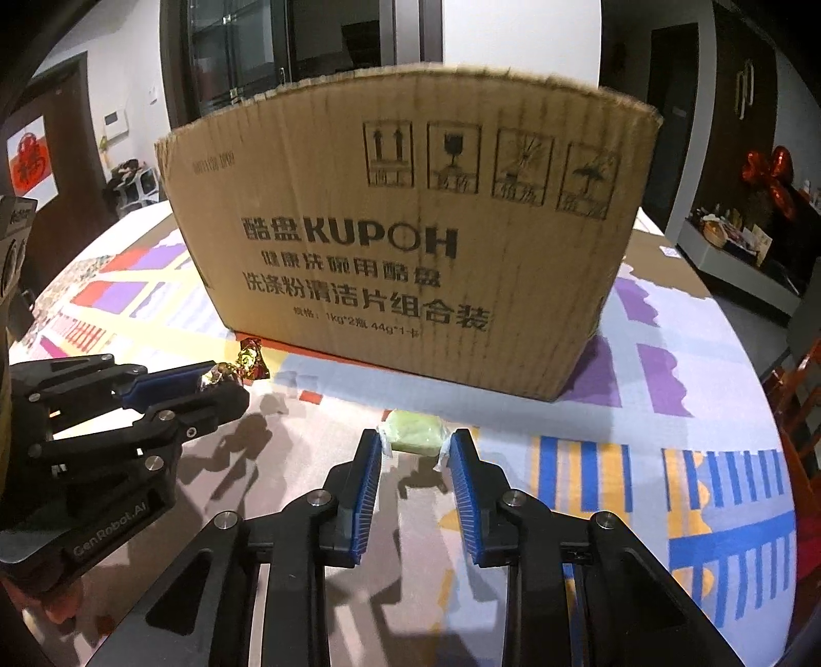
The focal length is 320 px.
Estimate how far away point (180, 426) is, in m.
0.092
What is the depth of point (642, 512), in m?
0.114
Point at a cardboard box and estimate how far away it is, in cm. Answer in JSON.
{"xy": [411, 241], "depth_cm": 11.2}
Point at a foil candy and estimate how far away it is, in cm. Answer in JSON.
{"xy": [247, 362], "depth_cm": 14.3}
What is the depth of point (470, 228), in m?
0.101
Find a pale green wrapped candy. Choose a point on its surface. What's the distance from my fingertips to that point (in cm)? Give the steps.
Where the fingertips would meet: pixel (418, 440), depth ≈ 12.9 cm
Pale green wrapped candy: pixel (413, 432), depth ≈ 12.3 cm
Ahead = object depth - fingertip depth = 12.3 - 12.9 = -0.6 cm
Right of the fingertips ≈ -0.2 cm
Down from the fingertips ≈ -0.5 cm
Distance = √(ahead² + right² + down²) = √((-0.6)² + (-0.2)² + (-0.5)²) = 0.8 cm
